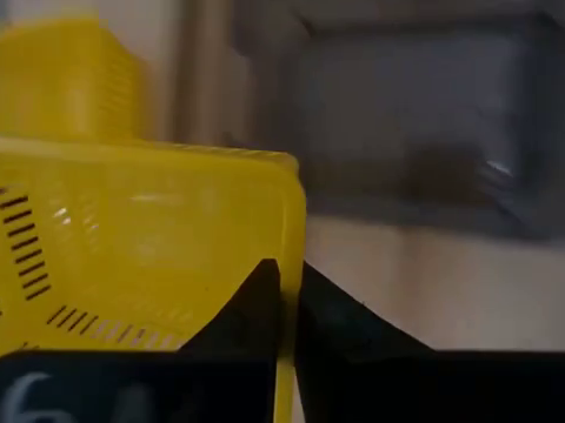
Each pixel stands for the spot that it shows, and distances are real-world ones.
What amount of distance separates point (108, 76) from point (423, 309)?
271mm

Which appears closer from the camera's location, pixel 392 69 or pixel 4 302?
pixel 4 302

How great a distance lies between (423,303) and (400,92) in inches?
5.86

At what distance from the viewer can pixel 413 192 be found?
0.272 meters

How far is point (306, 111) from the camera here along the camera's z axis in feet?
0.959

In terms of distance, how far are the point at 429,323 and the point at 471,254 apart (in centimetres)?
5.7

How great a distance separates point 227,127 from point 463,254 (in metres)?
0.200

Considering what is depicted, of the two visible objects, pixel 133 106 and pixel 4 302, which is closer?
pixel 4 302

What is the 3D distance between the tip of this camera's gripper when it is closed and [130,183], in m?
0.085

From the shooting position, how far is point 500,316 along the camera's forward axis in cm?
26.2

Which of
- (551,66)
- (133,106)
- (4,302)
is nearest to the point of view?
(4,302)

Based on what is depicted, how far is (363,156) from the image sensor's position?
11.06 inches

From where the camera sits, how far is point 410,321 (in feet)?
0.922

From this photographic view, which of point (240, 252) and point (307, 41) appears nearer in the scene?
point (240, 252)

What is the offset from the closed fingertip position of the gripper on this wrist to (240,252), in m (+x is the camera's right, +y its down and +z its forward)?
(-0.018, -0.004, 0.044)

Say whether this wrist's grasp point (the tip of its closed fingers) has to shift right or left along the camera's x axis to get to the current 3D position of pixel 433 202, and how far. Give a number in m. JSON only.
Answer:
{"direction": "right", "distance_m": 0.101}

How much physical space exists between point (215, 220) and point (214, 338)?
0.308 ft

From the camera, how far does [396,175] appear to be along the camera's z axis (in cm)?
27.5

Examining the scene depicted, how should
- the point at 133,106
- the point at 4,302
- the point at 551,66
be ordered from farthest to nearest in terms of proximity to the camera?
1. the point at 133,106
2. the point at 551,66
3. the point at 4,302

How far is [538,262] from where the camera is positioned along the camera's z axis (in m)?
0.252

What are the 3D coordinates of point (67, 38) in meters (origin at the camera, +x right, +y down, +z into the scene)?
(-0.143, -0.116, 0.243)

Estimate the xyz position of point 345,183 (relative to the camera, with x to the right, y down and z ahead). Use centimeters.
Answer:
(4.6, -2.0, 28.7)

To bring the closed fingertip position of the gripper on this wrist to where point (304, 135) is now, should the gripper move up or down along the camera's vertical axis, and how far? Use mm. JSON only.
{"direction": "up", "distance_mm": 78}

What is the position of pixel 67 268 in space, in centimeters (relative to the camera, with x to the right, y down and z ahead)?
(-10.0, 2.7, 16.9)

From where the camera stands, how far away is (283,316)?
9.0cm

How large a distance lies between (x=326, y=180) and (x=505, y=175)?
11.5 centimetres

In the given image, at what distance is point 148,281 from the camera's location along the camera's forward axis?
6.59 inches
